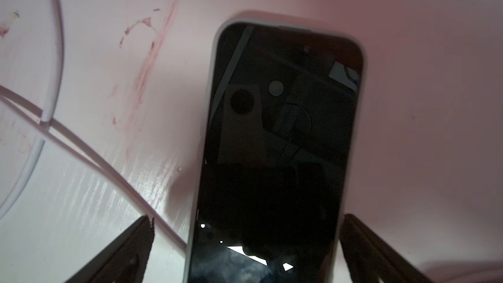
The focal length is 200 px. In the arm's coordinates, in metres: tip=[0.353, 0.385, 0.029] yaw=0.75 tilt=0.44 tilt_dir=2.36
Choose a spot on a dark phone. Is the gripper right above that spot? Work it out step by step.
Dark phone: pixel (281, 140)
Going straight down, the gripper lands at: (244, 217)
Offset right in the image ≈ 0.019 m
Offset up in the image ≈ 0.038 m
Image right, in the arm's axes = (cos(yaw), sin(yaw)) = (cos(0.75), sin(0.75)) = (0.732, 0.682)
Image up, in the arm's axes = (-sin(yaw), cos(yaw)) = (-0.682, 0.732)
Move = offset right * image right + offset up * image up = 0.019 * (0.732, 0.682) + 0.038 * (-0.682, 0.732) = (-0.012, 0.041) m
Target = tip + move = (0.353, 0.385) + (-0.012, 0.041) = (0.341, 0.426) m
Distance to move = sqrt((-0.012)^2 + 0.041^2) = 0.043 m
Lined up (within 0.02 m)? 0.043 >= 0.02, so no
